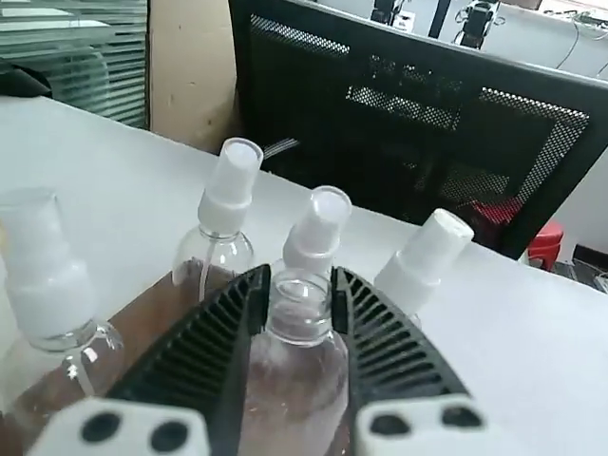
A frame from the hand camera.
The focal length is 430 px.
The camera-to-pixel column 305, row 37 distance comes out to 0.49 metres.
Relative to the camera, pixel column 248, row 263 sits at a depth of 0.21 metres.
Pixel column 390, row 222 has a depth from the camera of 0.47 metres.
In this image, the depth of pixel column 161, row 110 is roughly 0.99 metres.
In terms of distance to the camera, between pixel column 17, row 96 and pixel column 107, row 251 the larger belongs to pixel column 17, row 96.
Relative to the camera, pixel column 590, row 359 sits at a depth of 0.35 metres.
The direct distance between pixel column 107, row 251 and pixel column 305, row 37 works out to 0.32 metres.
